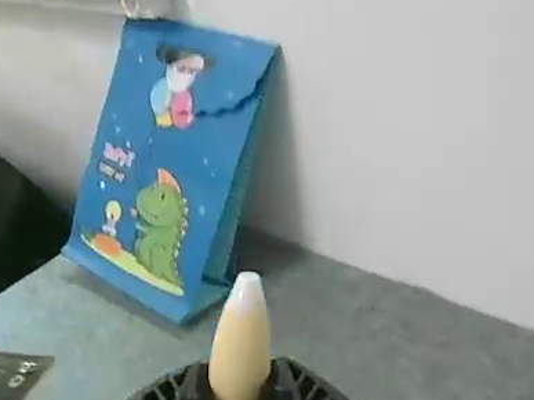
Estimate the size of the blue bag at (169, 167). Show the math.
True size ≈ 27.9 cm
Edges: (139, 300), (201, 29)
Apparent size = sqrt((201 - 139)^2 + (300 - 29)^2) = 278 px
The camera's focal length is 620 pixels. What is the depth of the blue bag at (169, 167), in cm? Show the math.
Depth = focal length * true size / apparent size = 620 * 27.9 / 278 = 62.2 cm
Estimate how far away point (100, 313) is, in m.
0.607
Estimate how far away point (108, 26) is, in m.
0.719
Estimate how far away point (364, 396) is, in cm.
47.9
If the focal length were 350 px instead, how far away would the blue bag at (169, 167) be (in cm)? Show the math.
Depth = focal length * true size / apparent size = 350 * 27.9 / 278 = 35.1 cm
